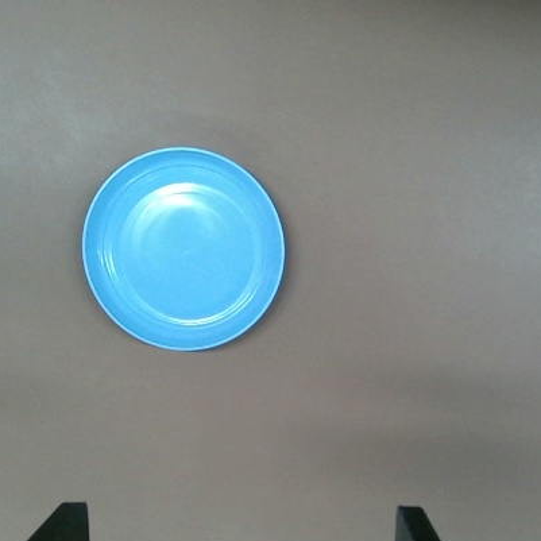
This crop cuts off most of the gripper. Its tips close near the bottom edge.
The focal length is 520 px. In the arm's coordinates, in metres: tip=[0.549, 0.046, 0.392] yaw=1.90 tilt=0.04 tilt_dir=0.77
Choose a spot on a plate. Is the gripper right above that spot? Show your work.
Plate: pixel (185, 250)
Where the gripper would land: (260, 325)
Gap right in the image ~ -0.074 m
Gap up in the image ~ 0.079 m
Image right, in the arm's axes = (cos(yaw), sin(yaw)) = (cos(1.90), sin(1.90)) = (-0.323, 0.946)
Image up, in the arm's axes = (-sin(yaw), cos(yaw)) = (-0.946, -0.323)
Move = gap right * image right + gap up * image up = -0.074 * (-0.323, 0.946) + 0.079 * (-0.946, -0.323) = (-0.051, -0.096) m
New position = tip + move = (0.549, 0.046) + (-0.051, -0.096) = (0.498, -0.050) m
Distance to move = sqrt((-0.051)**2 + (-0.096)**2) = 0.109 m
Lined up (within 0.02 m)? 0.109 >= 0.02, so no
